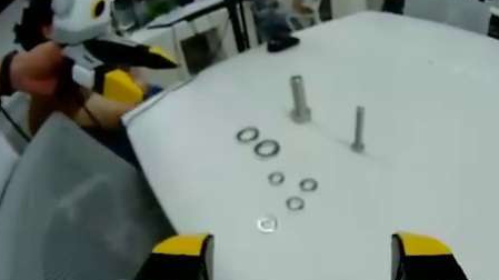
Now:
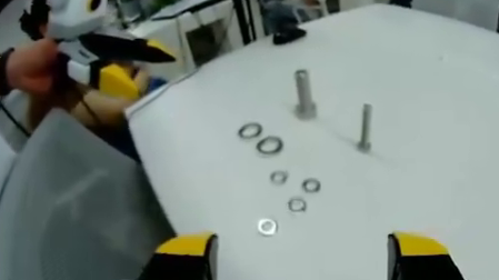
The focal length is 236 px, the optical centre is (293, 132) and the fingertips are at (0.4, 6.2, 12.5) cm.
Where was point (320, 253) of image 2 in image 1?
[319, 249]
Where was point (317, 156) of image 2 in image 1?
[313, 158]
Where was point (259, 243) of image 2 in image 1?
[258, 241]
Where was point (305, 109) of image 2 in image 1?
[300, 113]
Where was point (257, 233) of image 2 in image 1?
[256, 231]
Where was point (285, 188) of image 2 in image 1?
[282, 188]
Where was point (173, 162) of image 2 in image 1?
[173, 167]
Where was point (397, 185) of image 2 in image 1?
[391, 183]
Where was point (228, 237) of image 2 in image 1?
[225, 236]
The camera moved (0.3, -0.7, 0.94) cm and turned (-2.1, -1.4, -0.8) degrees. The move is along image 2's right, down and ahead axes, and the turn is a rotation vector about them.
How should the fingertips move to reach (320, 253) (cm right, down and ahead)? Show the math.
Match in image 1: (319, 249)
Lens distortion: too large to triangulate
Depth ≈ 18.4 cm
Right of the camera ≈ 2.3 cm
Down from the camera ≈ 10.4 cm
From the fingertips = (right, down, depth) − fingertips = (2.3, 10.4, 18.4) − (0.4, 6.2, 12.5) = (1.9, 4.2, 5.9) cm
Is that point where the fingertips would close? no
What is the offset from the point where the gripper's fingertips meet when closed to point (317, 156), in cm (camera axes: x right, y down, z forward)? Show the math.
Match in image 1: (313, 158)
Lens distortion: small
Without the rotation = (313, 158) rotated by (2.1, 1.4, 0.8) degrees = (318, 150)
Parallax in y = 150 − 156 = -6 px, too small to triangulate
Depth ≈ 27.6 cm
Right of the camera = (x − centre x) × depth ÷ focal length = (317 − 293) × 27.6 ÷ 236 = 2.8 cm
Down from the camera = (y − centre y) × depth ÷ focal length = (156 − 132) × 27.6 ÷ 236 = 2.8 cm
From the fingertips = (right, down, depth) − fingertips = (2.8, 2.8, 27.6) − (0.4, 6.2, 12.5) = (2.4, -3.4, 15.1) cm
Is that point where the fingertips would close? no
